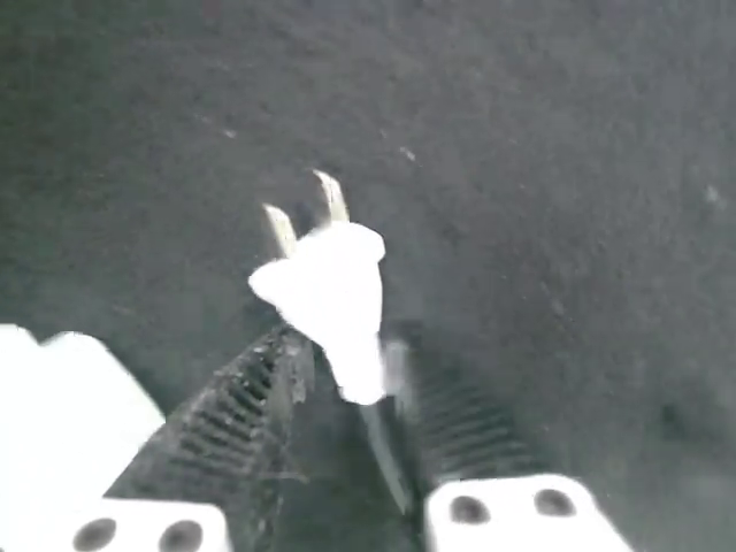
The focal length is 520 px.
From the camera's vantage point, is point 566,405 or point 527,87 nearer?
point 527,87

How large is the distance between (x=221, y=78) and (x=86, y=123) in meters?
0.026

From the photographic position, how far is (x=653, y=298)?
0.450 ft

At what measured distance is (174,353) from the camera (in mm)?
110

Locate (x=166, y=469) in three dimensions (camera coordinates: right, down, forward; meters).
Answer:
(-0.031, 0.032, 0.083)

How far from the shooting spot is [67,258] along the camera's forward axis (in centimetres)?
10.1

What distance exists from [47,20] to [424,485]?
101mm

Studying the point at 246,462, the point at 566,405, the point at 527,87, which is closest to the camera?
the point at 246,462

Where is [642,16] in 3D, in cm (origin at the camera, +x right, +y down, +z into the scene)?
(6.2, -5.6, 11.6)

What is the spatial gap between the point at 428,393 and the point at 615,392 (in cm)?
6.9

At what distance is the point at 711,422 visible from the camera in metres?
0.154

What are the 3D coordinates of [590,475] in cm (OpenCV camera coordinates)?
(6.4, 5.8, 14.7)

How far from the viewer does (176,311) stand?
0.108 meters

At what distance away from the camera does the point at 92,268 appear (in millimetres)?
102

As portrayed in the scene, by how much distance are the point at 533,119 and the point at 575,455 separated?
0.300ft

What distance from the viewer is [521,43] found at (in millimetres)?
111

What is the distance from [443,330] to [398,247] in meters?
0.024

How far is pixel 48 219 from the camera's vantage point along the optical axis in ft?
0.322

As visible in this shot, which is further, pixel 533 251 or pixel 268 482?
pixel 533 251

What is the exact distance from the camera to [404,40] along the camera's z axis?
0.105 m

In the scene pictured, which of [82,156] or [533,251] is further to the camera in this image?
[533,251]

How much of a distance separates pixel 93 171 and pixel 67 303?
0.026m

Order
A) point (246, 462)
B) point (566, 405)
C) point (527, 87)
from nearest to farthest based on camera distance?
1. point (246, 462)
2. point (527, 87)
3. point (566, 405)
